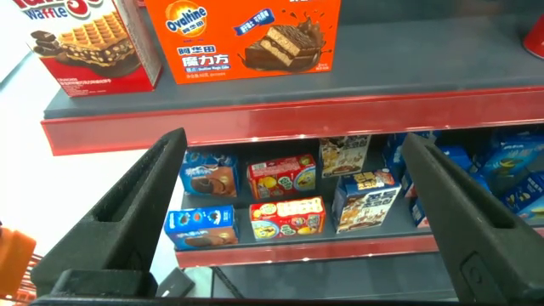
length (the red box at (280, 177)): 139 mm
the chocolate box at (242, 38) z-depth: 264 mm
